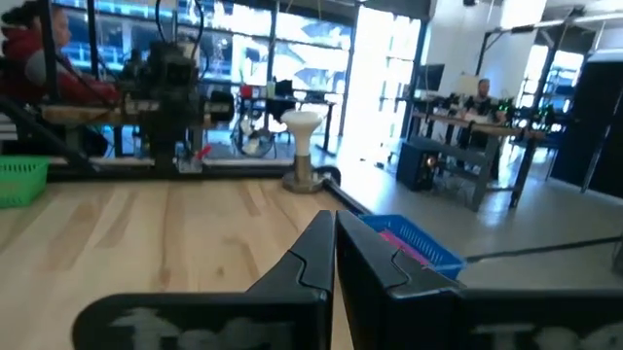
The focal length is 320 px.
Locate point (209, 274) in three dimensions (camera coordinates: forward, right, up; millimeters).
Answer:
(404, -127, -130)

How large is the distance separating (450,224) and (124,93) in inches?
107.68

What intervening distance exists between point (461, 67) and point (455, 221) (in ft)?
7.13

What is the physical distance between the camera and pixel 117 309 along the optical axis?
0.03m

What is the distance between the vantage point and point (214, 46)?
4.26m

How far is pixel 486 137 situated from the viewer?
322.3 centimetres

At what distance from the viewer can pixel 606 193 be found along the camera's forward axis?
3.74 meters

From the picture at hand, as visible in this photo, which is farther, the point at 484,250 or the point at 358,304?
the point at 484,250

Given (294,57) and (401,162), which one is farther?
(294,57)

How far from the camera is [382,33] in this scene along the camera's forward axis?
475.6 centimetres

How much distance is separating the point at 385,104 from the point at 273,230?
4.77 m

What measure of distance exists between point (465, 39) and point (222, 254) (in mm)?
4396

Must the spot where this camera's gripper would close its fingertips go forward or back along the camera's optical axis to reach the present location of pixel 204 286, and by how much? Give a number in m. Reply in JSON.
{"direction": "forward", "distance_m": 0.271}

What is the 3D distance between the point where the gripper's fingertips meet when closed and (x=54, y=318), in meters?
0.35

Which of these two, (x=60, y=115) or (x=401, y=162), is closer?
(x=60, y=115)

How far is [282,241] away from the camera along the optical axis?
50.2cm

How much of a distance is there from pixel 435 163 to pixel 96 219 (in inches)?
134.21

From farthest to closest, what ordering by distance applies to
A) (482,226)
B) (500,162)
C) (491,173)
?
(500,162)
(491,173)
(482,226)

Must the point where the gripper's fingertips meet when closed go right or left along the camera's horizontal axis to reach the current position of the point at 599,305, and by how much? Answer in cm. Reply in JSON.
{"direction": "right", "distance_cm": 2.2}

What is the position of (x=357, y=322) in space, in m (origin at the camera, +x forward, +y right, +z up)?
(0.080, 0.012, -0.038)

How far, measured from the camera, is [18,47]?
1510 mm

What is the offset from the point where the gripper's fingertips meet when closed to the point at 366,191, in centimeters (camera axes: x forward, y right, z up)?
(319.4, 58.0, -17.4)

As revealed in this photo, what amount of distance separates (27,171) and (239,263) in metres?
0.47

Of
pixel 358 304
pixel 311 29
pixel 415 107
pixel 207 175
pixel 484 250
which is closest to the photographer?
pixel 358 304

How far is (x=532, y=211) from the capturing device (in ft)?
10.65

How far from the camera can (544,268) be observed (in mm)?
2132

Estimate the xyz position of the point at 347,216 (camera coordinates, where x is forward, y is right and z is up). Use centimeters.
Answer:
(10.1, 1.2, -1.4)
